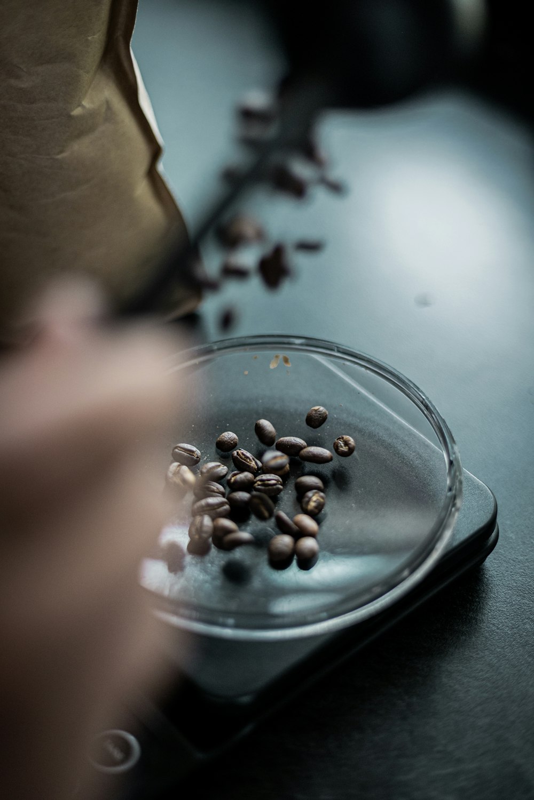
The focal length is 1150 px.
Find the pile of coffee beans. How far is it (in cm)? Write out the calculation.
Pixel: (253, 495)
Edge pixels: (166, 556), (354, 450)
Apparent size = sqrt((354 - 166)**2 + (556 - 450)**2) = 216 px
True size ~ 7.0 cm
Distance from the camera = focal length * true size / apparent size = 1150 * 7.0 / 216 = 37.3 cm
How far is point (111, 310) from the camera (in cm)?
47.1
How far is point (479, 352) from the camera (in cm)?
46.6
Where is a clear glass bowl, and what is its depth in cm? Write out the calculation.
Pixel: (360, 487)
Edge pixels: (276, 638), (348, 350)
Apparent size = sqrt((348 - 276)**2 + (638 - 350)**2) = 297 px
True size ~ 9.7 cm
Distance from the camera = focal length * true size / apparent size = 1150 * 9.7 / 297 = 37.6 cm
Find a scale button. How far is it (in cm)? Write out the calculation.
Pixel: (115, 751)
Edge pixels: (89, 755), (140, 748)
Apparent size = sqrt((140 - 89)**2 + (755 - 748)**2) = 51 px
True size ~ 1.5 cm
Distance from the camera = focal length * true size / apparent size = 1150 * 1.5 / 51 = 33.8 cm
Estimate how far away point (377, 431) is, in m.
0.40
